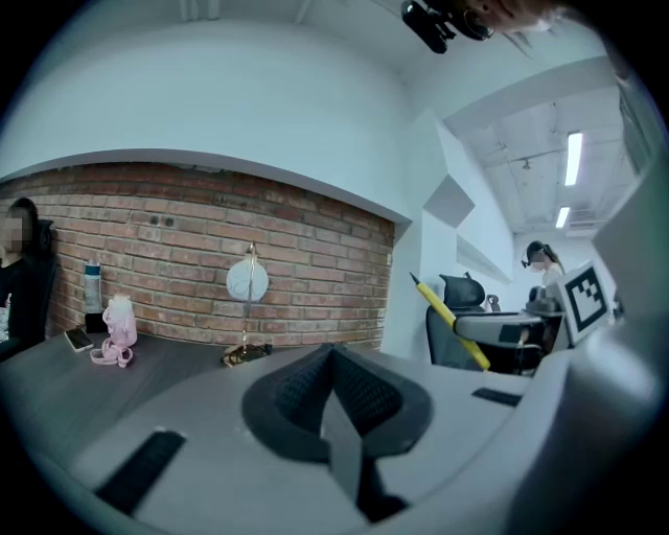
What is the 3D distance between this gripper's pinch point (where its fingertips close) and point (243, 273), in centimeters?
42.1

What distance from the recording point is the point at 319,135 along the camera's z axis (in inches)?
20.65

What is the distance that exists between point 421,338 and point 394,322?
163mm

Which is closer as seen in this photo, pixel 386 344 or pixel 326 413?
pixel 326 413

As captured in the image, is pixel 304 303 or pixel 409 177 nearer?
pixel 304 303

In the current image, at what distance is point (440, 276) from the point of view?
68.5 cm

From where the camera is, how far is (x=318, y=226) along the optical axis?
26.70 inches

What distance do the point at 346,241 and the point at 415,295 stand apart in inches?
16.68

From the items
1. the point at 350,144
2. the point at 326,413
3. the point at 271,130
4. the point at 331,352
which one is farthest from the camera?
the point at 350,144

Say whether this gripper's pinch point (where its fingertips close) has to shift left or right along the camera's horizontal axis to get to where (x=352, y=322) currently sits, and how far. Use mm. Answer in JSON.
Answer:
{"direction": "right", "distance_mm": 85}

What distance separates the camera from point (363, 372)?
2.89 inches

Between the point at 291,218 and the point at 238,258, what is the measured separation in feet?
0.856

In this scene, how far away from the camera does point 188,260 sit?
454mm

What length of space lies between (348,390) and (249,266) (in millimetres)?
450

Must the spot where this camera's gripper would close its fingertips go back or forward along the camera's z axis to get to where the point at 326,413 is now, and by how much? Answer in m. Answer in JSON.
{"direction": "forward", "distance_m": 0.185}

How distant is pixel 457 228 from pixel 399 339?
812 millimetres

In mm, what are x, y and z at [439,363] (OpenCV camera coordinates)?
(452, 408, 540)

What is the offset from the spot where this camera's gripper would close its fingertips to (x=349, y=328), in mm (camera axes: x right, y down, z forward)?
(69, 249, 644)

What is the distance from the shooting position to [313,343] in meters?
0.668

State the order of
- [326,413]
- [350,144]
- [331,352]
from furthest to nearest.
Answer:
[350,144]
[326,413]
[331,352]

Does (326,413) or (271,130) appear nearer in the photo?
(326,413)

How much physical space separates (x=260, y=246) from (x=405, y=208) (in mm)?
701

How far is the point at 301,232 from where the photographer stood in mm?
646

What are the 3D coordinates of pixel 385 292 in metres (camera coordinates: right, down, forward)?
(0.287, 0.135, 0.855)

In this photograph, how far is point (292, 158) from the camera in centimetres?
48.2

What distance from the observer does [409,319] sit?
0.716m

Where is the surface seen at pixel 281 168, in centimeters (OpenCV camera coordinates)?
(-17.9, -34.0, 47.1)
